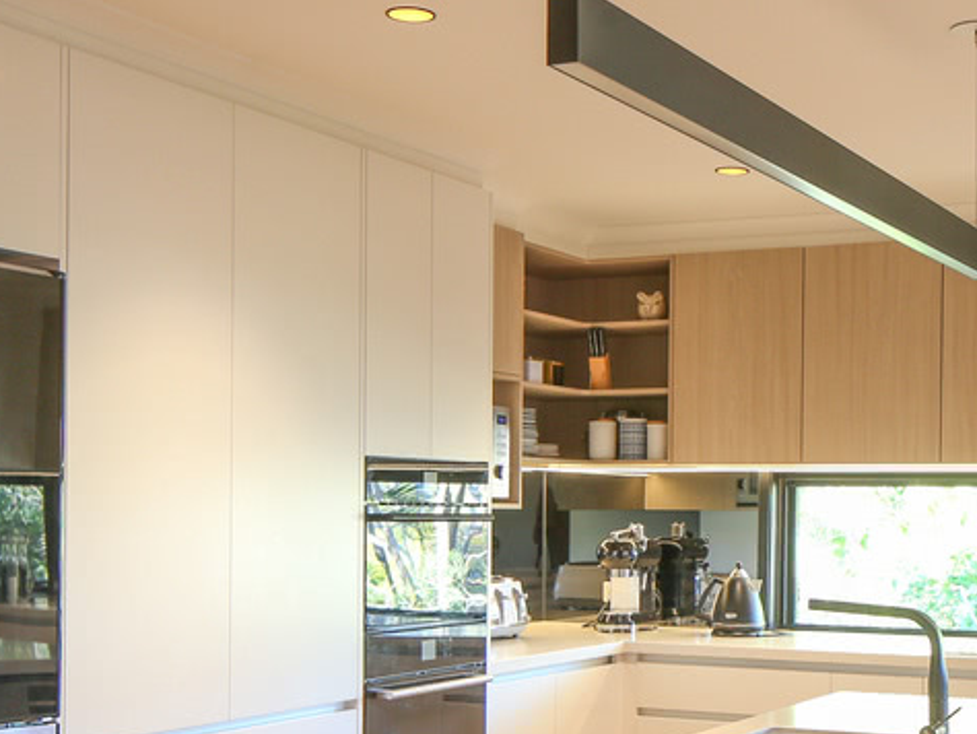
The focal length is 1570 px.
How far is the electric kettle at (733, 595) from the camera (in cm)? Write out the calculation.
Edges: (733, 565), (733, 635)
Real size ~ 25.2 cm
Size in pixels = 635 - 565 = 70 px
Distance from the camera = focal length * real size / size in pixels = 1570 * 25.2 / 70 = 565.2 cm
